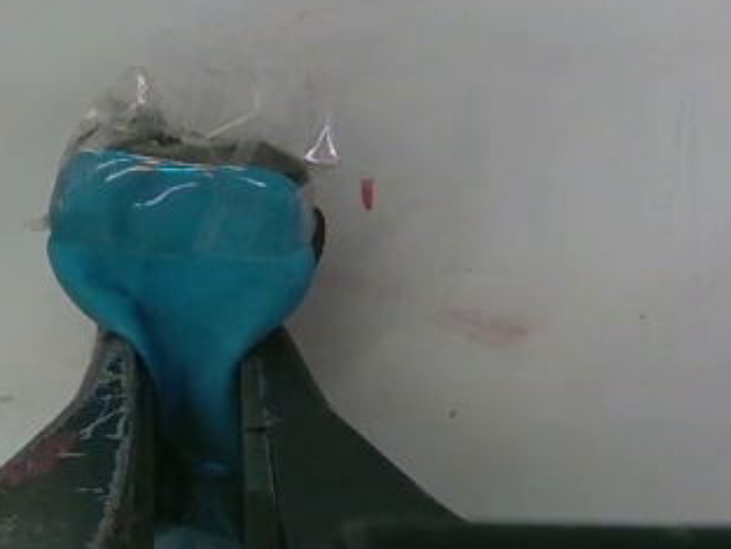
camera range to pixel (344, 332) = 7.3 inches
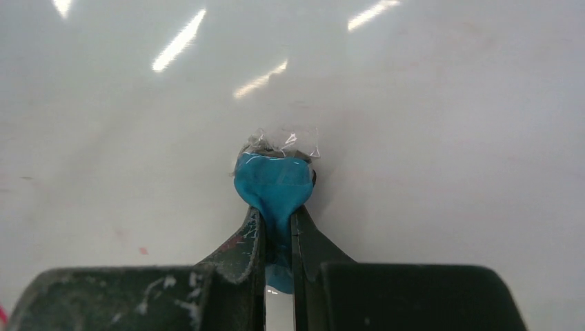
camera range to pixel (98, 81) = 5.7 inches
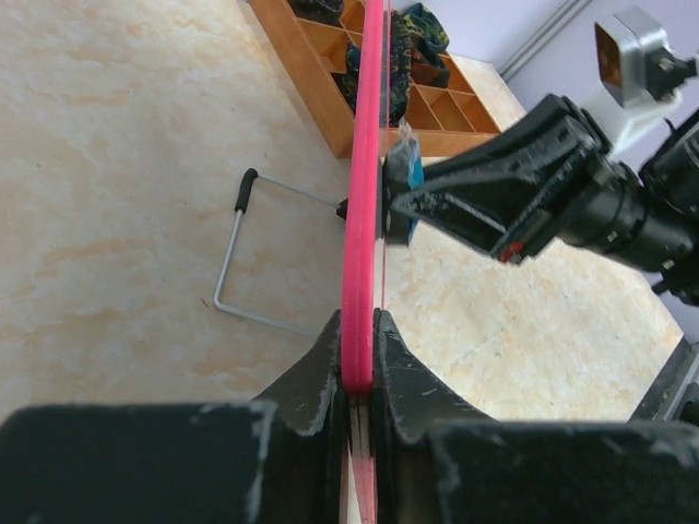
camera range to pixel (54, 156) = 13.7 inches
